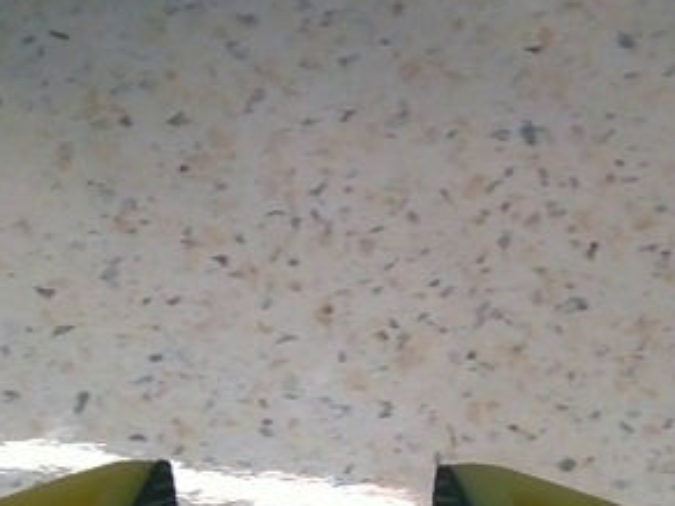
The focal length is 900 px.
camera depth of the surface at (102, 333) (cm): 16.0
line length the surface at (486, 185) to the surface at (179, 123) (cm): 6.1
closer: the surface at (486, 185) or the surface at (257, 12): surface at (257, 12)
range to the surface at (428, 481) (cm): 19.1
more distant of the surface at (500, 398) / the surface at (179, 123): surface at (500, 398)
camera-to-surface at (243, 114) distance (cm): 15.6
